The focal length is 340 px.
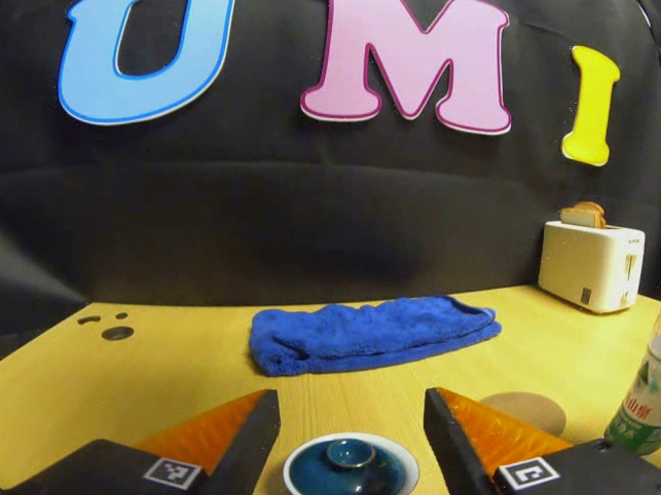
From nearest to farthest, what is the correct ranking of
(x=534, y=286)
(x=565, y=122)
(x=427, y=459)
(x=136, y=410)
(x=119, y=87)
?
1. (x=427, y=459)
2. (x=136, y=410)
3. (x=119, y=87)
4. (x=565, y=122)
5. (x=534, y=286)

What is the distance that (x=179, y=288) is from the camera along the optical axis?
1.762ft

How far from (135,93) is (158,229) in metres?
0.246

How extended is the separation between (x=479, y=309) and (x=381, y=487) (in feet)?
1.172

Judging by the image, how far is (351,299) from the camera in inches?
22.72

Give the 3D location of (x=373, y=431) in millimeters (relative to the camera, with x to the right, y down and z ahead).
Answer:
(38, 193, 257)

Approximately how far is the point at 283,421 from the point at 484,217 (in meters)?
0.488

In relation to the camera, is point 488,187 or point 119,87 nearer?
point 119,87

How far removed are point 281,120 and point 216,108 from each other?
0.099 meters

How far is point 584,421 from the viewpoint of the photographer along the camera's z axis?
202 millimetres

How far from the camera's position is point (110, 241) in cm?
47.3

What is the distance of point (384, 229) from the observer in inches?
20.84

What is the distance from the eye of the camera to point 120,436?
0.215 meters

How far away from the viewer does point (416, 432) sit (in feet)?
0.816

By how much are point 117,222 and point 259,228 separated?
24.5 cm

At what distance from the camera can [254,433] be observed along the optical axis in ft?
0.351

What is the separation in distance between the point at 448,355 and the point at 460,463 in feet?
1.111

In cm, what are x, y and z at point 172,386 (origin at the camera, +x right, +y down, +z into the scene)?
(-18.6, 18.4, 32.1)

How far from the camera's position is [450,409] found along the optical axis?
11.7cm

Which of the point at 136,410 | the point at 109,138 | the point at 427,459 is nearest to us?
the point at 427,459

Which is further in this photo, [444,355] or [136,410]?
[444,355]

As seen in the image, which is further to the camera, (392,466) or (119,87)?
(119,87)

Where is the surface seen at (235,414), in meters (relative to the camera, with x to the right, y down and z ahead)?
(-0.041, 0.081, 0.120)
